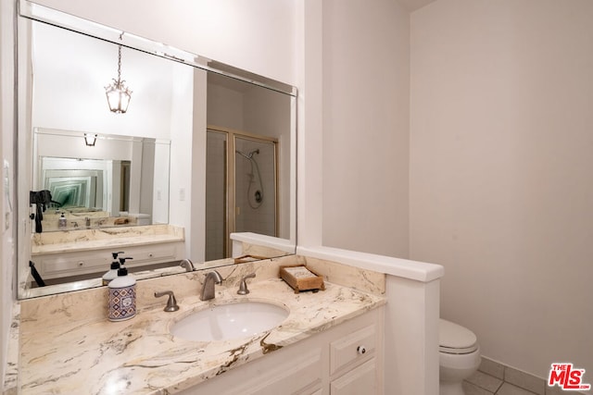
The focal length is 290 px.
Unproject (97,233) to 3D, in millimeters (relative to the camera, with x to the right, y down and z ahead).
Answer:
(-735, 134, 1078)

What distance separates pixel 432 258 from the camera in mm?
2330

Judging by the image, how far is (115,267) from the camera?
107 cm

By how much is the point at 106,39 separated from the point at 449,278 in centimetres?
250

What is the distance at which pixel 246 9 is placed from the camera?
1.42 meters

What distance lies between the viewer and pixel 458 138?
2193 millimetres

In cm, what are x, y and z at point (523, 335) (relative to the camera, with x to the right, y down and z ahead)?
(146, 89, 188)

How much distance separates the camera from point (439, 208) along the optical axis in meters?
2.29

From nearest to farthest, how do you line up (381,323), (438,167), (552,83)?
(381,323)
(552,83)
(438,167)

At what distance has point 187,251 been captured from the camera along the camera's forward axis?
4.22 ft

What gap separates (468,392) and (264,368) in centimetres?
172

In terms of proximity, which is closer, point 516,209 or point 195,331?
point 195,331

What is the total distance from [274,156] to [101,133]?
31.6 inches

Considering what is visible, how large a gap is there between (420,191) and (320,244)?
3.90ft

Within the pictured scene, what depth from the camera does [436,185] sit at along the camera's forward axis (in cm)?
230

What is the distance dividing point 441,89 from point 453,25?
0.48 m

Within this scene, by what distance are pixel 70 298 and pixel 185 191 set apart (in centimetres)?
55

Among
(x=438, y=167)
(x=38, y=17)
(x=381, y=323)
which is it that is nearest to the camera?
(x=38, y=17)

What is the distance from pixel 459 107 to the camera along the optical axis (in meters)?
2.19

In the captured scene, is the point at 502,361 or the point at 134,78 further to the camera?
the point at 502,361

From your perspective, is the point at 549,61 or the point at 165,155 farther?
the point at 549,61

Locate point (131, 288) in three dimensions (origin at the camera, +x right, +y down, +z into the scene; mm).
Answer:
(-572, 314, 1008)

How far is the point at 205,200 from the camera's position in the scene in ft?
4.46
